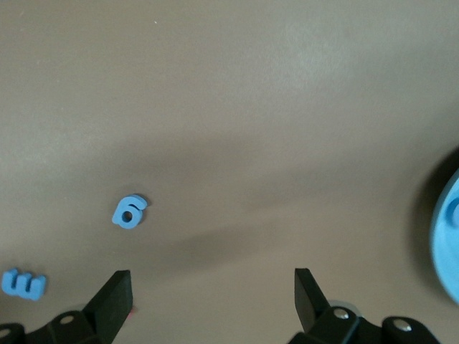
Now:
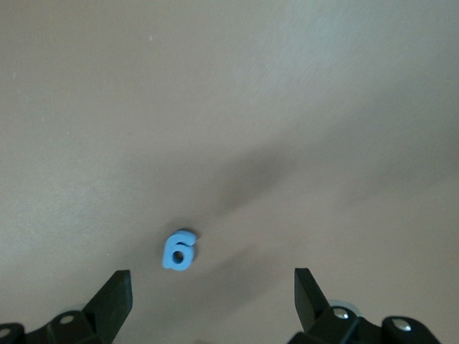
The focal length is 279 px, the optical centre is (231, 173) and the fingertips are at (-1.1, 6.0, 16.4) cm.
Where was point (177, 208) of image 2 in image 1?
[138, 175]
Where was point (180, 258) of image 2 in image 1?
[129, 217]
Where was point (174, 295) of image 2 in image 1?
[115, 248]
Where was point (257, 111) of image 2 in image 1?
[228, 113]
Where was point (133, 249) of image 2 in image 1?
[89, 199]
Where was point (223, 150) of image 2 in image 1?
[191, 137]
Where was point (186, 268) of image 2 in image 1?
[132, 227]
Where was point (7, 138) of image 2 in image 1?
out of view
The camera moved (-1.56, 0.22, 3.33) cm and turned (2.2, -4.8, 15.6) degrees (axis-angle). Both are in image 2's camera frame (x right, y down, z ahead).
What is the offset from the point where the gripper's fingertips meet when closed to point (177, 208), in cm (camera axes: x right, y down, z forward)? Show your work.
In image 1: (138, 175)
Lens distortion: small
Without the rotation = (138, 175) rotated by (-2.2, 4.8, -15.6) degrees = (168, 207)
Parallax in x = 168 − 177 = -9 px, too small to triangulate
Depth ≈ 23.0 cm
Right of the camera = (x − centre x) × depth ÷ focal length = (177 − 231) × 23.0 ÷ 279 = -4.5 cm
Down from the camera = (y − centre y) × depth ÷ focal length = (208 − 173) × 23.0 ÷ 279 = 2.9 cm
Offset = (right, down, depth) − fingertips = (-4.5, 2.9, 23.0) − (-1.1, 6.0, 16.4) = (-3.4, -3.1, 6.6) cm
Would the fingertips close on that exact spot? no
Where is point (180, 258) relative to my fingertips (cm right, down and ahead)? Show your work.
In image 1: (129, 217)
Lens distortion: small
Without the rotation = (129, 217) rotated by (-2.2, 4.8, -15.6) degrees = (170, 249)
Parallax in x = 170 − 180 = -10 px
Pixels from centre = 170 − 231 = -61 px
Depth = (focal length × move right − pixels from centre × move ahead) ÷ parallax = (279 × (-1.56) − (-61) × 3.33) ÷ (-10) = (-435.24 − (-203.13)) ÷ (-10) = -232.11 ÷ (-10) = 23.2 cm
Right of the camera = (x − centre x) × depth ÷ focal length = (180 − 231) × 23.2 ÷ 279 = -4.2 cm
Down from the camera = (y − centre y) × depth ÷ focal length = (258 − 173) × 23.2 ÷ 279 = 7.1 cm
Offset = (right, down, depth) − fingertips = (-4.2, 7.1, 23.2) − (-1.1, 6.0, 16.4) = (-3.1, 1.1, 6.8) cm
Would the fingertips close on that exact spot? no
